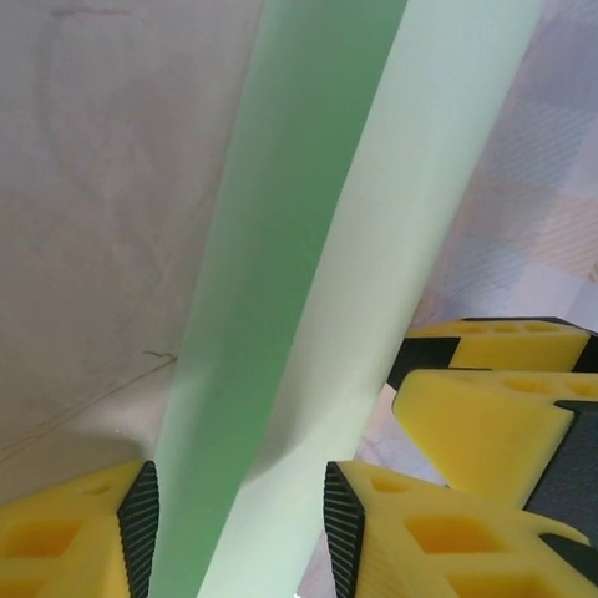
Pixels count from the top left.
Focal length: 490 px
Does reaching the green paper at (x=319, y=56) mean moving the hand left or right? Right
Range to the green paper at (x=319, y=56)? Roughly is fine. 0.07 m
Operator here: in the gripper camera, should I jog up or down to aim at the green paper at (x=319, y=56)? Up
